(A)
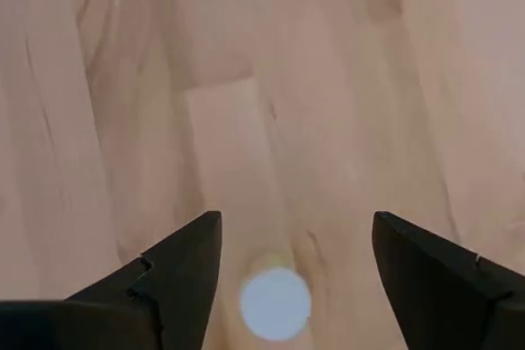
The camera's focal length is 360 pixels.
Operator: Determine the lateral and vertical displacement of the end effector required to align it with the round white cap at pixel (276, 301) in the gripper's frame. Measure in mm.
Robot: 8 to the left; 39 down
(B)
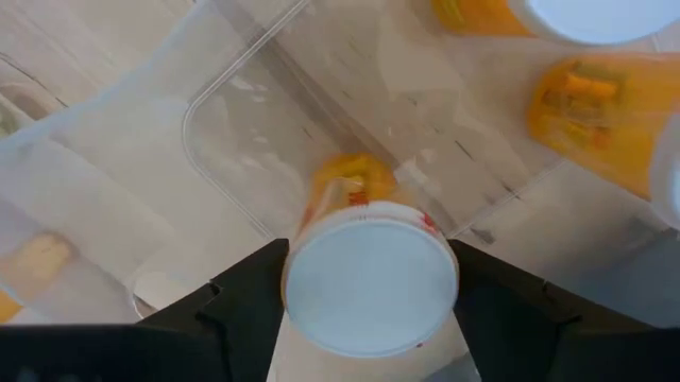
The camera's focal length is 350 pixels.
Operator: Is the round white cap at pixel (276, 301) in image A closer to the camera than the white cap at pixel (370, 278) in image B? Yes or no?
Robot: no
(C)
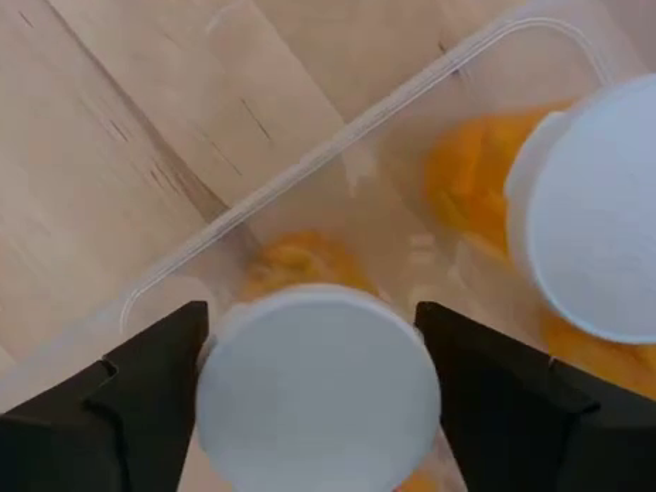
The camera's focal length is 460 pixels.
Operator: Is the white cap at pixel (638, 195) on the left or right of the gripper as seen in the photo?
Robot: right
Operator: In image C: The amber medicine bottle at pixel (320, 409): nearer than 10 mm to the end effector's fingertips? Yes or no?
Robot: no
